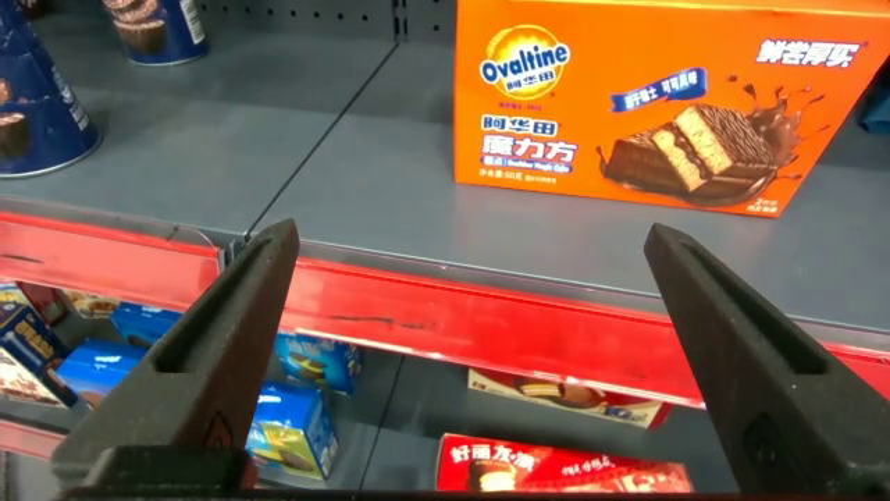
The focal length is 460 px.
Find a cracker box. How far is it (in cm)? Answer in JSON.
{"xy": [487, 465], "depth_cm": 46.0}
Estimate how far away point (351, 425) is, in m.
0.602
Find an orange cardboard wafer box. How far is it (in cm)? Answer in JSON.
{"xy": [654, 102], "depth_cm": 22.0}
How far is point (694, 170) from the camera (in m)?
0.243
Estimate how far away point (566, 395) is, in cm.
60.2
